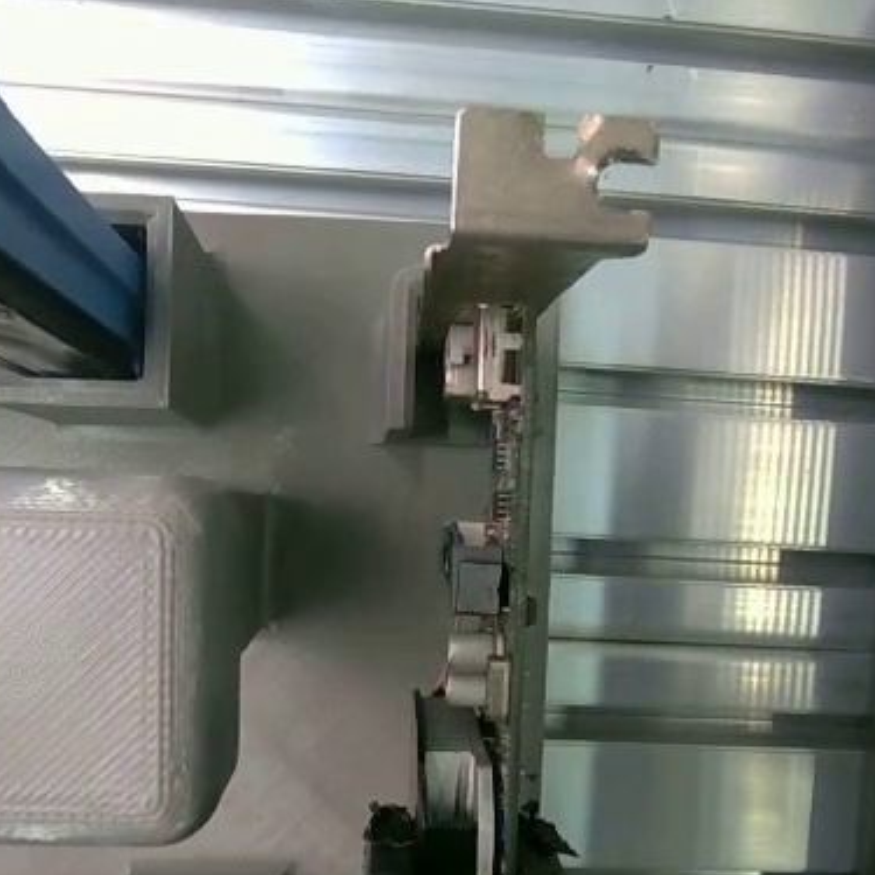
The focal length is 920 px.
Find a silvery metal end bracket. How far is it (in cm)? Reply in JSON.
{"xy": [528, 222], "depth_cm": 9.7}
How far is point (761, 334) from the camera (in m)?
0.22
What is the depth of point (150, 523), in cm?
6.7
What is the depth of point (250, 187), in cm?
20.9
